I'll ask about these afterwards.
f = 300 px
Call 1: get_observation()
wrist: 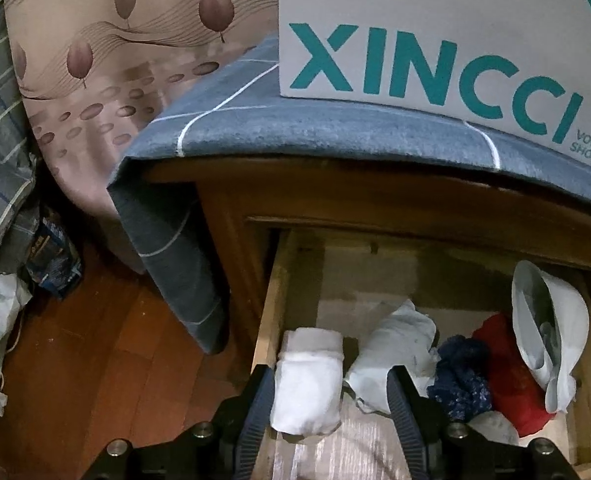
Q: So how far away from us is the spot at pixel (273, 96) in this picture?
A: ~15.3 cm.
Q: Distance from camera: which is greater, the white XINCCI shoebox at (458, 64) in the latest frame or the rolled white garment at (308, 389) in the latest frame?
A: The rolled white garment.
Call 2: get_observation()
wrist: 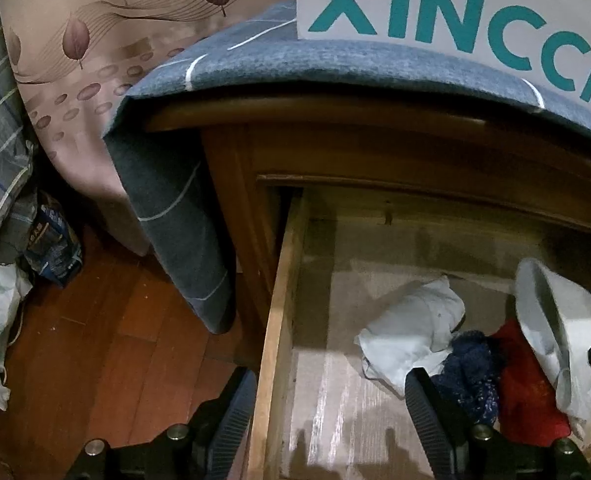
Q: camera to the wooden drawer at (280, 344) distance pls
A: ~19.9 cm.
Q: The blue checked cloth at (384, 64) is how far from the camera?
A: ~8.5 cm.
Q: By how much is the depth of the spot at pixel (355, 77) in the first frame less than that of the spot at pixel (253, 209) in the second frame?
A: 7.7 cm.
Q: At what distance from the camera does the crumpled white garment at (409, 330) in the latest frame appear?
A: ~21.7 cm.
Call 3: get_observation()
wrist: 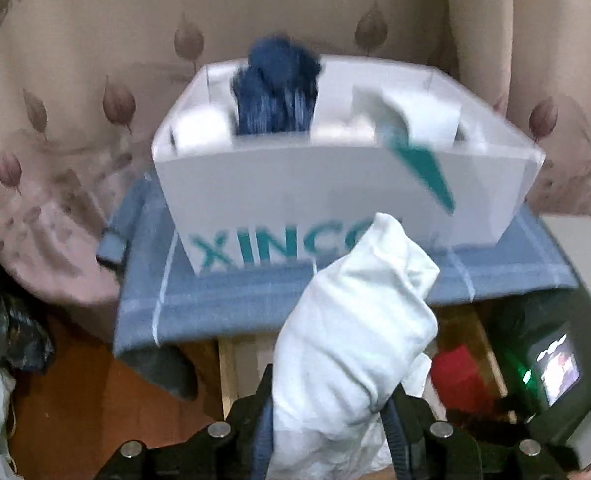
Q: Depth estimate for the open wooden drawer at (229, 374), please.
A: ~34.4 cm.
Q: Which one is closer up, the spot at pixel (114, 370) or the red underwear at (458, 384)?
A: The red underwear at (458, 384).
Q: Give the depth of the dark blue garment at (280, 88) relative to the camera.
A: ~18.1 cm.
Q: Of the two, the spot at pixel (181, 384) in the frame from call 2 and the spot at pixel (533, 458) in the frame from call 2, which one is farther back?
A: The spot at pixel (181, 384) in the frame from call 2.
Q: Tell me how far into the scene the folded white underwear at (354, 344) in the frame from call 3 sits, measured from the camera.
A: ~9.0 cm.
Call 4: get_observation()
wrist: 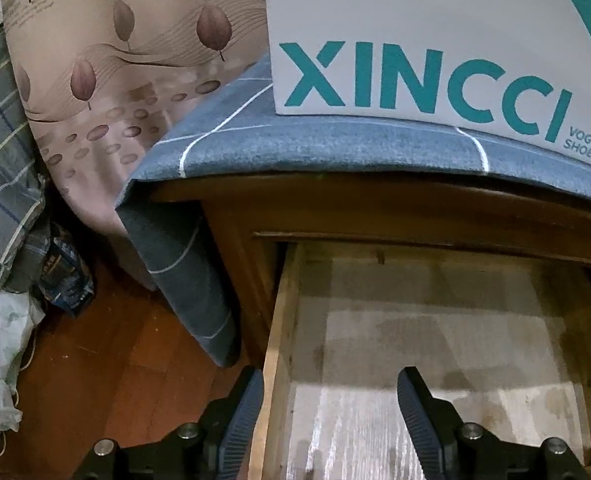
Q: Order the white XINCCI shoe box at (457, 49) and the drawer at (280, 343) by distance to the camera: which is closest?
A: The white XINCCI shoe box.
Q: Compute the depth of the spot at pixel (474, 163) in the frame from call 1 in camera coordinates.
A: ~9.7 cm.
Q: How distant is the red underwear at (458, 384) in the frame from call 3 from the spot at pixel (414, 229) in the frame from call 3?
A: ~17.6 cm.
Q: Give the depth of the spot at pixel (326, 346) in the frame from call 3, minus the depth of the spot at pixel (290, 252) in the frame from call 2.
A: -14.6 cm.
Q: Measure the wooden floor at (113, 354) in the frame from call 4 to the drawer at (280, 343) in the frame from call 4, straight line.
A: ~58.1 cm.
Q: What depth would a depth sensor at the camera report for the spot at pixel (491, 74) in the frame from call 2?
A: ~8.2 cm.
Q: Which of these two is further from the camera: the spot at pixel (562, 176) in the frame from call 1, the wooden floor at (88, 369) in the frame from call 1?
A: The wooden floor at (88, 369) in the frame from call 1.
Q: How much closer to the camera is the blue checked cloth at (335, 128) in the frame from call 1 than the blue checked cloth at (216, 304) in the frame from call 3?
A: 10.6 cm.
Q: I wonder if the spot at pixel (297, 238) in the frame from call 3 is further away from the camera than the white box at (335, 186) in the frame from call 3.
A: Yes.
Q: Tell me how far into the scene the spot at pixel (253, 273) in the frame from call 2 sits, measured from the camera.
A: ~27.1 cm.
